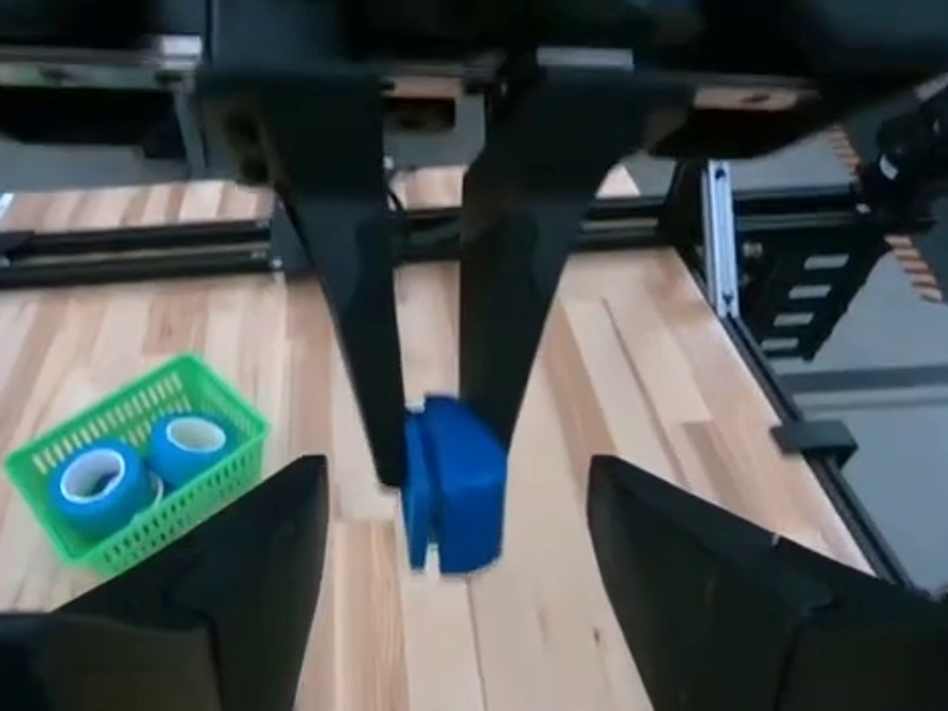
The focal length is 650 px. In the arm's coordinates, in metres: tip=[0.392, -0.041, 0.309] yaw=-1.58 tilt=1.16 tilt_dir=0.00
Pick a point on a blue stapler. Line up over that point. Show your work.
Blue stapler: at (451, 484)
Where the gripper would land: (462, 482)
Gap right in the image ~ -0.003 m
Gap up in the image ~ -0.005 m
Image right, in the arm's axes = (cos(yaw), sin(yaw)) = (cos(-1.58), sin(-1.58)) = (-0.009, -1.000)
Image up, in the arm's axes = (-sin(yaw), cos(yaw)) = (1.000, -0.009)
Move = gap right * image right + gap up * image up = -0.003 * (-0.009, -1.000) + (-0.005) * (1.000, -0.009) = (-0.005, 0.003) m
Goal = tip + move = (0.392, -0.041) + (-0.005, 0.003) = (0.387, -0.038) m
Length of the move = sqrt((-0.005)**2 + 0.003**2) = 0.006 m
Lined up before moving (within 0.02 m)? 0.006 < 0.02, so yes
